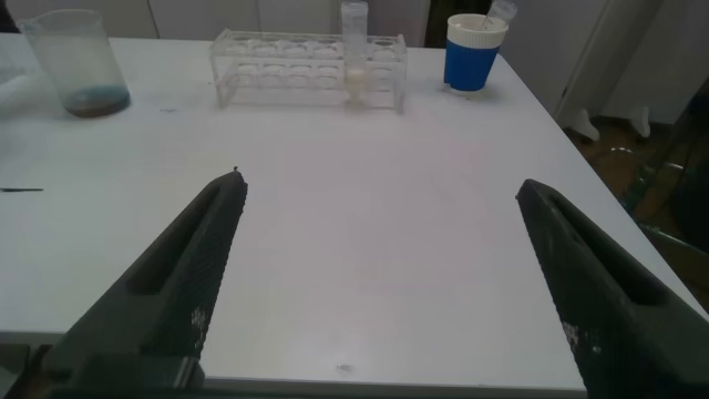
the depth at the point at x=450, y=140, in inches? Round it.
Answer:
Approximately 17 inches
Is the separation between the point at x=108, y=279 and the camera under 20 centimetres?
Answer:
No
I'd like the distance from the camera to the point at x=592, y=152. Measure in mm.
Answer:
Approximately 1581 millimetres
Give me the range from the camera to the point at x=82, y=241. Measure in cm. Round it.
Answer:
Approximately 29 centimetres
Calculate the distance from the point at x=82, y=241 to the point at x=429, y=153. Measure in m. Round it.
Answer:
Approximately 0.33 metres
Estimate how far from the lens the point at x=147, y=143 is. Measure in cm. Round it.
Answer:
Approximately 40 centimetres
